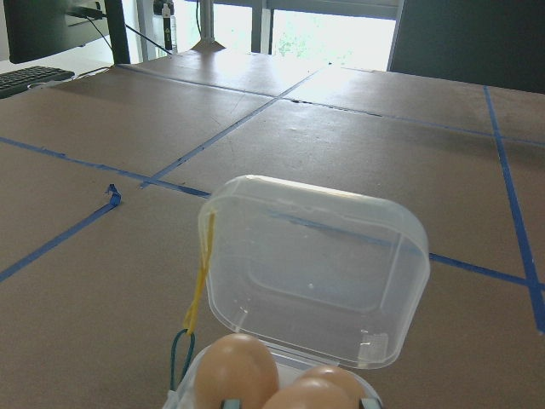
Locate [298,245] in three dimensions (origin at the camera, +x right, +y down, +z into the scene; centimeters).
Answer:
(1.2, 1.9, 19.2)

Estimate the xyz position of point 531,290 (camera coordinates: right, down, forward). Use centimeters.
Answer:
(22.2, 7.1, 33.9)

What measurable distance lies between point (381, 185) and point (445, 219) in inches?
3.56

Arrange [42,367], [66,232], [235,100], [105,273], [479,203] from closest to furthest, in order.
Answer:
[42,367] → [105,273] → [66,232] → [479,203] → [235,100]

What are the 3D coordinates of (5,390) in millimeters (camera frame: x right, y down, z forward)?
(-158, 109, 233)

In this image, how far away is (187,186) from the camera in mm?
461

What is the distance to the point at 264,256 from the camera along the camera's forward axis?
0.201 metres

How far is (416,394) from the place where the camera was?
0.247m

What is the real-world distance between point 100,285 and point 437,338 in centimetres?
25.9

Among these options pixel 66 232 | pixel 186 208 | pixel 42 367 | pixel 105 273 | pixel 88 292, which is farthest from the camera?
pixel 186 208

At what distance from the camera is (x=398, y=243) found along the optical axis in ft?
0.591

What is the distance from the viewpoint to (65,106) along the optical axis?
2.210 ft

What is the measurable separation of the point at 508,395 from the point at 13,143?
0.613 metres

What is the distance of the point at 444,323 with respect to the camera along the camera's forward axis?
0.299 meters

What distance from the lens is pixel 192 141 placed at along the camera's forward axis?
22.62 inches

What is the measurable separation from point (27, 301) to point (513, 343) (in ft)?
1.176

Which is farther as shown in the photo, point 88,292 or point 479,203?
point 479,203

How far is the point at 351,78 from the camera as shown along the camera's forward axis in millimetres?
970

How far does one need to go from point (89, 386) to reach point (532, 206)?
48.9cm

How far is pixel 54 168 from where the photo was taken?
0.479 metres

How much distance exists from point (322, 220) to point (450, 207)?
13.24 inches

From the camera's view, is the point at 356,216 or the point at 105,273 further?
the point at 105,273

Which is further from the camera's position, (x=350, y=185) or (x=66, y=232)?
(x=350, y=185)
